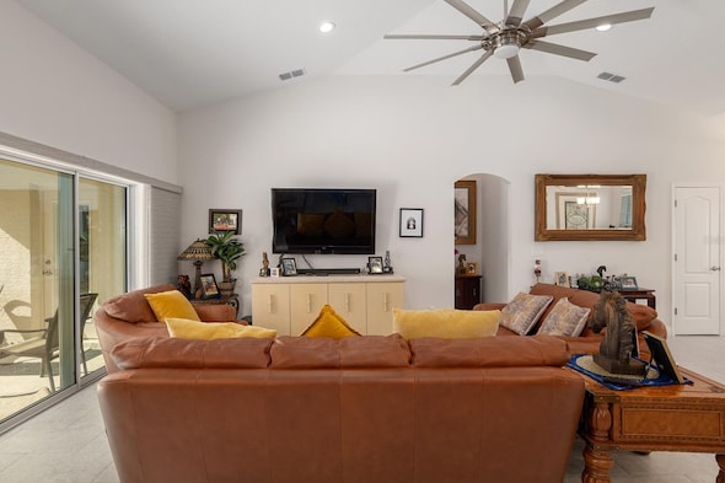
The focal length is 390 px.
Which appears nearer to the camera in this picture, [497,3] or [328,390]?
[328,390]

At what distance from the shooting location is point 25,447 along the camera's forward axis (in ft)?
8.14

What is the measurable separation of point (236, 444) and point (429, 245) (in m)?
4.18

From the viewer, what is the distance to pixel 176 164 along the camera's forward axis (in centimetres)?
519

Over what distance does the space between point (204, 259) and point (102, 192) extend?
4.78 ft

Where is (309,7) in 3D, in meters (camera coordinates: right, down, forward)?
(-0.49, -2.14, 3.52)

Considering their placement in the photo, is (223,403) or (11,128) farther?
(11,128)

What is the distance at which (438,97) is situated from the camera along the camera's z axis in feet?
17.6

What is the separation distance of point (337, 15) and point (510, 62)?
1769 mm

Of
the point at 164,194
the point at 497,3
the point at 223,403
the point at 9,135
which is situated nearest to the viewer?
the point at 223,403

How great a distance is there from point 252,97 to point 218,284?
101 inches

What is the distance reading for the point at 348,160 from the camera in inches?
209

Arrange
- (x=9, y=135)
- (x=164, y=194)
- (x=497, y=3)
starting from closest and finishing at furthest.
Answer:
(x=9, y=135) < (x=497, y=3) < (x=164, y=194)

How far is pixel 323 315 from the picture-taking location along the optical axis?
205cm

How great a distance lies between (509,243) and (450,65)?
2.55 meters

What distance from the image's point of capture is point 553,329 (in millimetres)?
3032

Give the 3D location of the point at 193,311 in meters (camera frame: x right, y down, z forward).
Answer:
(-1.51, 0.63, 3.43)

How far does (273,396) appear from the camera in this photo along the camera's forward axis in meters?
1.53

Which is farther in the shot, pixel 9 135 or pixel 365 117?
pixel 365 117

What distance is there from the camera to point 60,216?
10.7ft

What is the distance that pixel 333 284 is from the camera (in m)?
4.82

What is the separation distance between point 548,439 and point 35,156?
374cm

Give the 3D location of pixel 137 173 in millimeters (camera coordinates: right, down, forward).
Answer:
(-2449, -734, 4141)
